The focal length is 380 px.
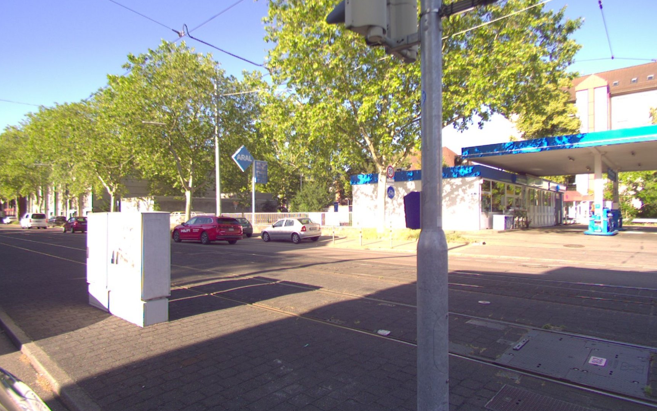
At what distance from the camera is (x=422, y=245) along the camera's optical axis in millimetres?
17959

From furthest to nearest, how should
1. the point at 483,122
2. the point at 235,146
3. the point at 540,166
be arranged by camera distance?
the point at 235,146, the point at 540,166, the point at 483,122

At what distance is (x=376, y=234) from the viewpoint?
21.3m

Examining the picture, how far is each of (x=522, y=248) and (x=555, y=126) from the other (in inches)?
1756

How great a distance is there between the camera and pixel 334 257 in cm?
1252

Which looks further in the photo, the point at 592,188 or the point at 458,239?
the point at 592,188

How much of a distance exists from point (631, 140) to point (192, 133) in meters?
29.5

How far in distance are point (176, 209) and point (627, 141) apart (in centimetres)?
4419

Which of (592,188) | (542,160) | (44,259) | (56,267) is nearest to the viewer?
(56,267)

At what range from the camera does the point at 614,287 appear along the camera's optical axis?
6.76 metres

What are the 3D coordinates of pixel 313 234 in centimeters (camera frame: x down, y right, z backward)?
(160, -82, -2147)

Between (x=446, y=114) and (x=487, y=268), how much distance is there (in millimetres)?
8868

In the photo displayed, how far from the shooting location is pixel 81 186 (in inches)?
1785

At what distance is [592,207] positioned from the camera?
49.5 metres

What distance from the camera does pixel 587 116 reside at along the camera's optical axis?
49690mm

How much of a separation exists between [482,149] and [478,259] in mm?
11205

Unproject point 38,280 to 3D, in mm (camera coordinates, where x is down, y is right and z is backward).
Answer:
(1588, -6276, -8277)

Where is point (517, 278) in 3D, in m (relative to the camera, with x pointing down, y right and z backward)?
(1.46, 3.88, -7.81)

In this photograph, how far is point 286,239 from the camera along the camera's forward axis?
2173 cm

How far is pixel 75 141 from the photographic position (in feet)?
129

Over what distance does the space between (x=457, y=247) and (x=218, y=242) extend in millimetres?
11186

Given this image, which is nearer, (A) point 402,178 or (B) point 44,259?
(B) point 44,259

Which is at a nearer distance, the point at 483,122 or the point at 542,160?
the point at 483,122
